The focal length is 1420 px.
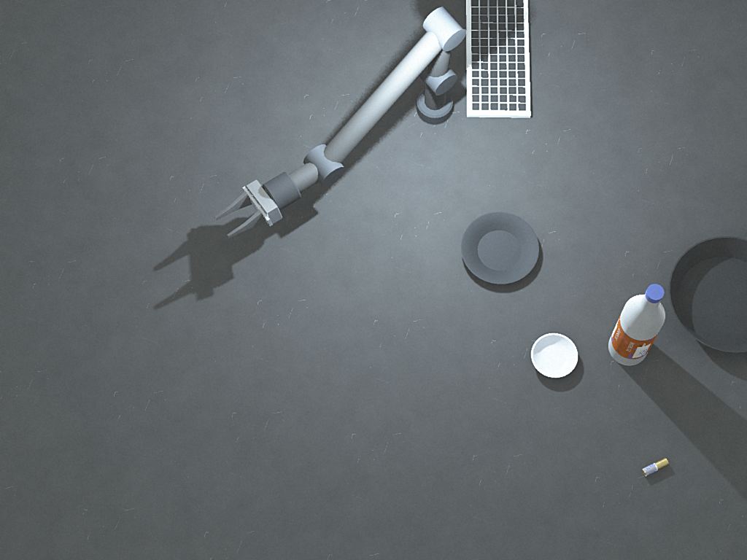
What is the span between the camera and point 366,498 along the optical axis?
2.640m

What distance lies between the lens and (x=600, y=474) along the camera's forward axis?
8.701ft

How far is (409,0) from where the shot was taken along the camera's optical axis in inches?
119.20

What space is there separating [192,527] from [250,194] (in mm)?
641

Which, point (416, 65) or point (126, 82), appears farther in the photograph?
point (126, 82)

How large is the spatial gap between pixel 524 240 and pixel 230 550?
0.831m

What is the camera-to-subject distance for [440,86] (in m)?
2.775

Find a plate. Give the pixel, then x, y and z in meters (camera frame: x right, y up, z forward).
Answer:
(500,248), at (0.251, 0.063, 2.815)

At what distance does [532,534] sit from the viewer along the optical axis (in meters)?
2.612

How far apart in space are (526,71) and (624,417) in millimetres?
757

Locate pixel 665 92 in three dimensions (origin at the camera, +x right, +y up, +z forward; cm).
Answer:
(60.6, 38.8, 294.1)

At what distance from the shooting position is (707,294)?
277.5 cm

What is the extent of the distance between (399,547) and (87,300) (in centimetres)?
78.0

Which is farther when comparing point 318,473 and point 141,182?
point 141,182

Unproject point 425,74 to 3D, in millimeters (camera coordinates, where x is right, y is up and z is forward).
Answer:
(102, 403, 2781)

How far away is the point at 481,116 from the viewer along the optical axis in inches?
114.92

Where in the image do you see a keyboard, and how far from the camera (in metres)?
(497, 58), 2.958 metres

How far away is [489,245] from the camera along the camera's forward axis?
2817 mm
